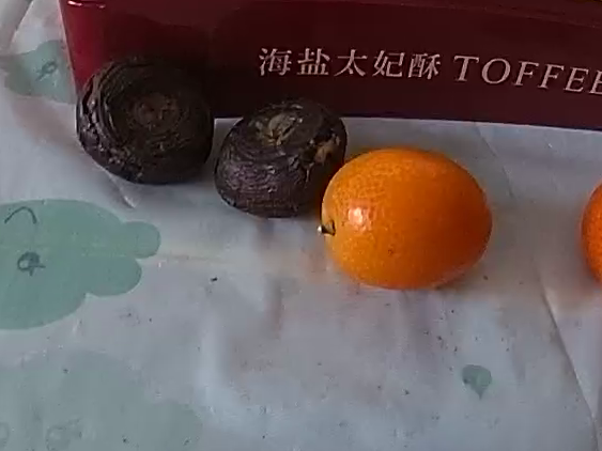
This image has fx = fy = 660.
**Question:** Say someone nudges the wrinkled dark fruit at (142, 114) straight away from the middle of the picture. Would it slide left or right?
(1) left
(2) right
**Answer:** (1) left

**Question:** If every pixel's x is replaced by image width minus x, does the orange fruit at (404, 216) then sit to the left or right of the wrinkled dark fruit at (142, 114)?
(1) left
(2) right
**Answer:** (1) left

